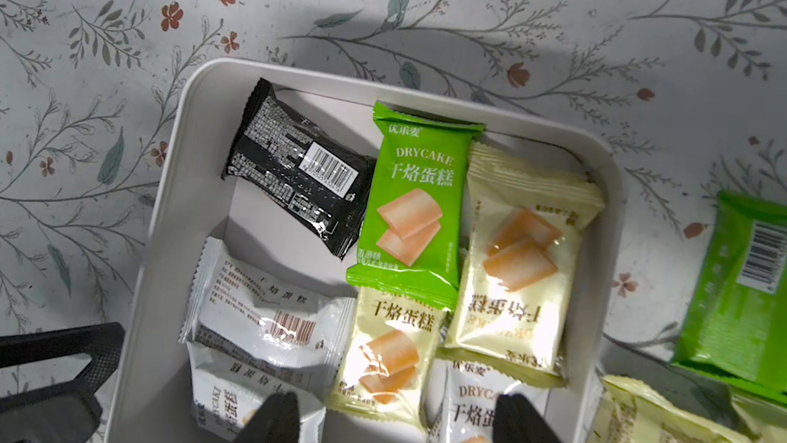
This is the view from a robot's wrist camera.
Input: If a detector's box slid from the white packet @ (466, 431) onto the black packet @ (302, 177) by mistake, did it slide left or right?
Output: Left.
Input: If each object's y is its pixel distance from the top edge of the image, which is nearer zero, the white packet @ (466, 431) or the black packet @ (302, 177)?
Output: The black packet.
Input: Suppose a bug flipped the camera feed horizontally. Would the white packet @ (466, 431) then show up to the left or right of the black packet @ (302, 177)?
Output: Left.
